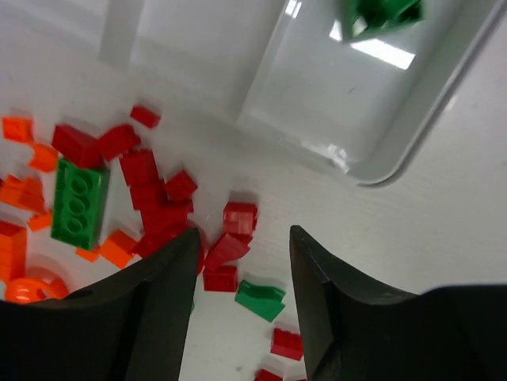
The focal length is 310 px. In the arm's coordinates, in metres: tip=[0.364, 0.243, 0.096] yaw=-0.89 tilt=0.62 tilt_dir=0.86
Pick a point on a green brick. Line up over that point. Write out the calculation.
Green brick: pixel (380, 14)
Spot straight below the gripper: (259, 196)
Offset right in the image ≈ 0.059 m
Offset up in the image ≈ 0.097 m
Image right, in the arm's axes = (cos(yaw), sin(yaw)) = (cos(-0.89), sin(-0.89)) = (0.629, -0.777)
Image up, in the arm's axes = (-sin(yaw), cos(yaw)) = (0.777, 0.629)
Move = offset right × image right + offset up × image up = 0.059 × (0.629, -0.777) + 0.097 × (0.777, 0.629) = (0.112, 0.015) m
Target = tip + move = (0.364, 0.243) + (0.112, 0.015) = (0.476, 0.258) m
Distance to move = √(0.112² + 0.015²) = 0.113 m
Already lined up (within 0.02 m)? 0.113 ≥ 0.02, so no
